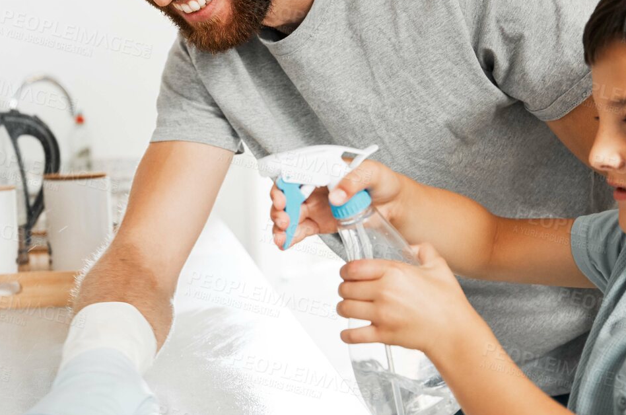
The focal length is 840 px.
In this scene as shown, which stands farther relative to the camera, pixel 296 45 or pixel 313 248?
pixel 313 248

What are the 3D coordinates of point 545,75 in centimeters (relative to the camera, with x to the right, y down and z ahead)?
(26, -15, 95)

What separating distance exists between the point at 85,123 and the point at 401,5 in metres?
2.04

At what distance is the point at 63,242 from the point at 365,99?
0.70 metres

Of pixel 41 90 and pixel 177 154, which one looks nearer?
pixel 177 154

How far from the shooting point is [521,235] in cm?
101

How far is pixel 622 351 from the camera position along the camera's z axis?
0.77 m

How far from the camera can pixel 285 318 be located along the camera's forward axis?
3.79 feet

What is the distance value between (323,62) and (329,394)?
17.1 inches

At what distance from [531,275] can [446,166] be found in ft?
0.63

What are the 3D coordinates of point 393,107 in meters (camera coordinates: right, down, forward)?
(0.10, -0.13, 1.09)

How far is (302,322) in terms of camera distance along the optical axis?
3.04 meters

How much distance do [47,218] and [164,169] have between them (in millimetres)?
489

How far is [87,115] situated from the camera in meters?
2.87

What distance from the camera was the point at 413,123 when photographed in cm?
109

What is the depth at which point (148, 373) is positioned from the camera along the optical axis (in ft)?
3.14

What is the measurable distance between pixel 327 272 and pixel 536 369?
176cm

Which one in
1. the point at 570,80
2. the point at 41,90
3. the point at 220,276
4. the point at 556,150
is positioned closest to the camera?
the point at 570,80

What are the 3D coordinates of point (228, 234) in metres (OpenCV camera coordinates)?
(-0.20, 0.06, 1.94)

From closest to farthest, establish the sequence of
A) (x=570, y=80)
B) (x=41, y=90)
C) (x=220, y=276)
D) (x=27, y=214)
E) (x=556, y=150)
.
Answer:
1. (x=570, y=80)
2. (x=556, y=150)
3. (x=220, y=276)
4. (x=27, y=214)
5. (x=41, y=90)

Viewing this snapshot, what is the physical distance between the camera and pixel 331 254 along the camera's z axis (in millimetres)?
2914

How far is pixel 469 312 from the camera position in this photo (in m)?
0.70

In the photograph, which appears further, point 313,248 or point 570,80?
point 313,248
